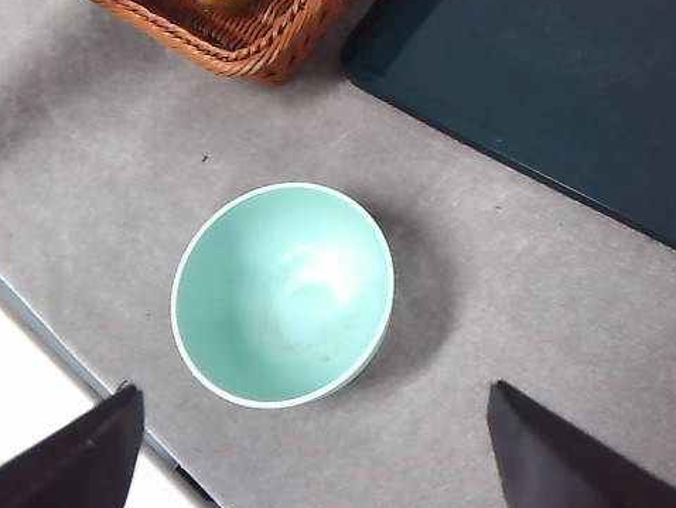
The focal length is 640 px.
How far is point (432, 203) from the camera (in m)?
0.378
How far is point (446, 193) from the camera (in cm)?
37.8
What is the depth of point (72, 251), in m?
0.441
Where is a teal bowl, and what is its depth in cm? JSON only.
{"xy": [283, 287], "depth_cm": 38.3}
